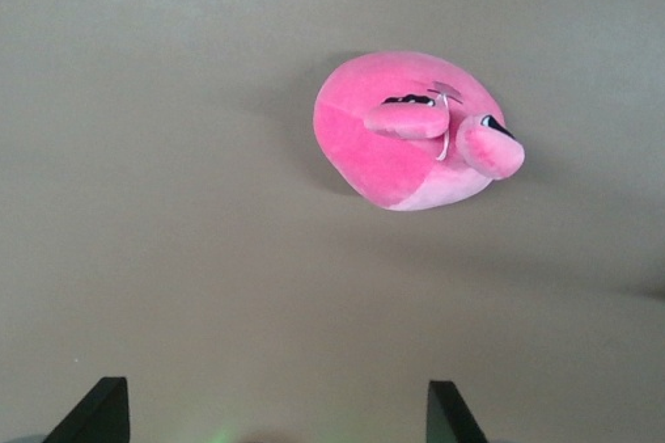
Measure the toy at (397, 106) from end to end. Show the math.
Actual span ≈ 16.1 cm
Endpoints: (367, 54), (453, 203)
Apparent span = √((453 - 367)² + (203 - 54)²) = 172 px
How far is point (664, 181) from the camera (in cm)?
54.8
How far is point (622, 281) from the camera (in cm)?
58.6
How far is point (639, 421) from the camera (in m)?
0.638
